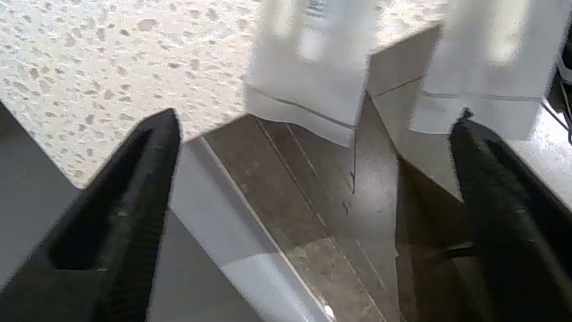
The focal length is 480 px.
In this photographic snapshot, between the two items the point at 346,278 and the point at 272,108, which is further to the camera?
the point at 346,278

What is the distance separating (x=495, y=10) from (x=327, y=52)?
0.051 m

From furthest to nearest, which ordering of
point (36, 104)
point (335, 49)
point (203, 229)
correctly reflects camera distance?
point (203, 229) > point (36, 104) > point (335, 49)

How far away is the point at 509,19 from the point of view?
0.143 meters

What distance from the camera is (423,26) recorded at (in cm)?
15.8

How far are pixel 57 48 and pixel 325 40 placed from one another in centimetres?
10.0

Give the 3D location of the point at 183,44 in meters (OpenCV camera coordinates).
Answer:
(-0.036, -0.041, 0.170)

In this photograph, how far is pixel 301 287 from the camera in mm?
569

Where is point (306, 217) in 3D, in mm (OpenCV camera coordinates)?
(23, 62, 533)

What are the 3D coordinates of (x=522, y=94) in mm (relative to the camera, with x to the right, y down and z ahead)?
(77, -21, 158)

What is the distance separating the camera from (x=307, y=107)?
0.546 feet

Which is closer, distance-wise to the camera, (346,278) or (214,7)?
(214,7)

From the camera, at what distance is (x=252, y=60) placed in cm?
16.8

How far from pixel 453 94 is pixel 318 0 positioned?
0.176ft

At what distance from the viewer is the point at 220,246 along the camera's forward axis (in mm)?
543

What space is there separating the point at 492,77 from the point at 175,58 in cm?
10.8

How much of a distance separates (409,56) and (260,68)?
52mm

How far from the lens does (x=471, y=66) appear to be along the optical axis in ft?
0.500

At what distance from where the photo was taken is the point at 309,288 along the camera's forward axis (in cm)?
57.8

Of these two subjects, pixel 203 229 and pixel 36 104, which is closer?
pixel 36 104

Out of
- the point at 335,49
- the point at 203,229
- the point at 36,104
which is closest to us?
the point at 335,49

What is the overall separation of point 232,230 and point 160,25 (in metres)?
0.385

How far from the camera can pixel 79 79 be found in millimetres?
183
